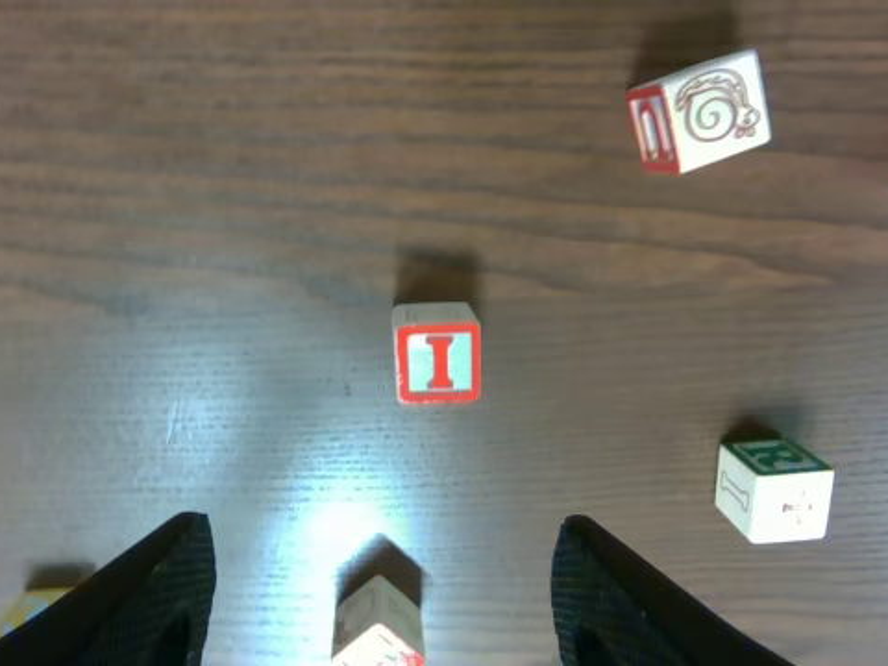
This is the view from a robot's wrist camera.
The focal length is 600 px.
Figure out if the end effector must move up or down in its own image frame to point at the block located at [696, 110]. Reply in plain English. Up, in the image.
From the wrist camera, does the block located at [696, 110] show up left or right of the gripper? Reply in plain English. Should be right.
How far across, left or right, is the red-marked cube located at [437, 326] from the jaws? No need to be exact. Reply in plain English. 22 millimeters to the right, approximately.
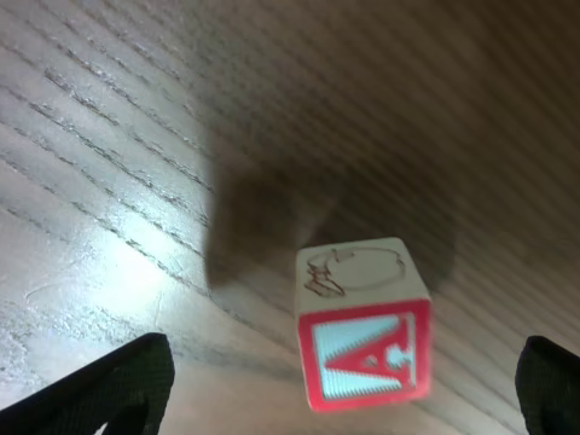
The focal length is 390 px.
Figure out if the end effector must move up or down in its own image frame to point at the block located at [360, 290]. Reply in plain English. Up, in the image.
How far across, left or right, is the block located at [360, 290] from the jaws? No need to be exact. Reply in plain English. 5 millimeters to the right, approximately.
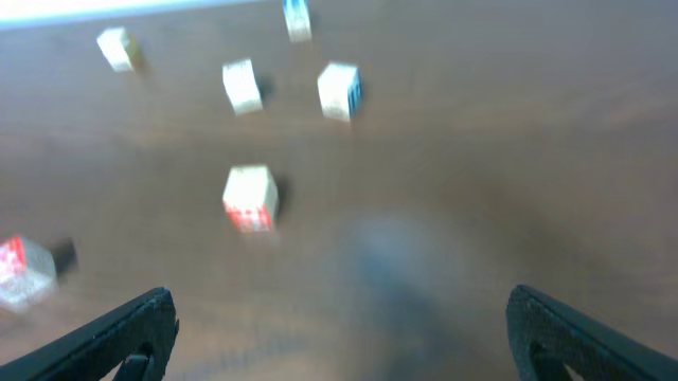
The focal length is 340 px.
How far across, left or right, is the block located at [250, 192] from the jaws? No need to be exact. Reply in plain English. 62 millimeters to the left, approximately.
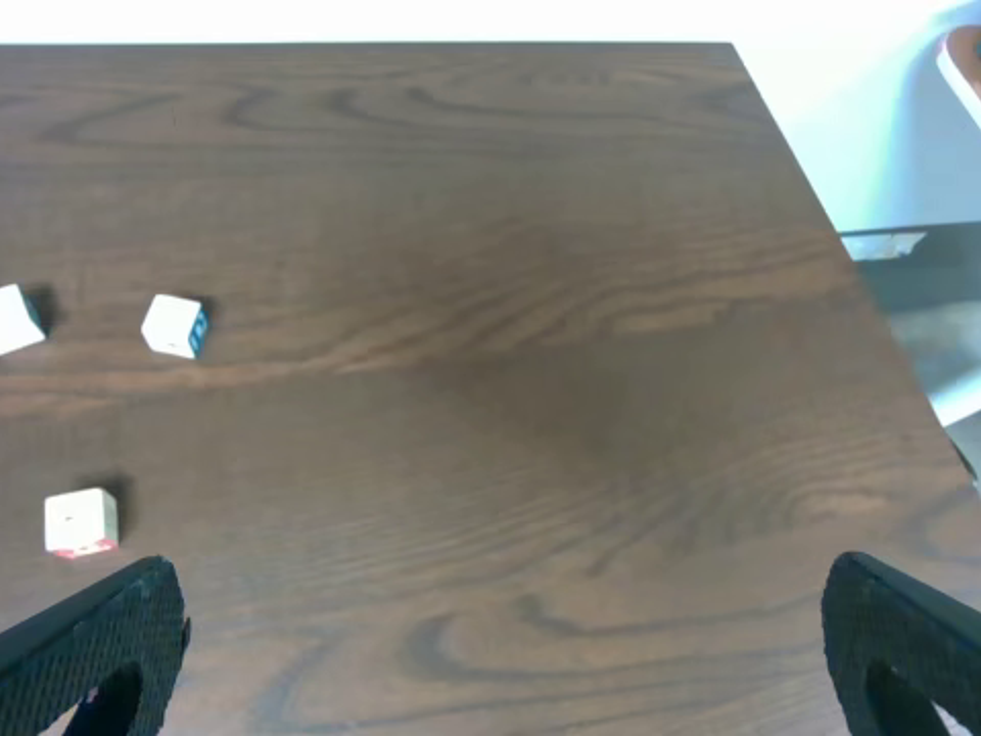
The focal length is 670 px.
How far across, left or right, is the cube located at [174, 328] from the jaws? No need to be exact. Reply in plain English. 217 millimeters to the left, approximately.
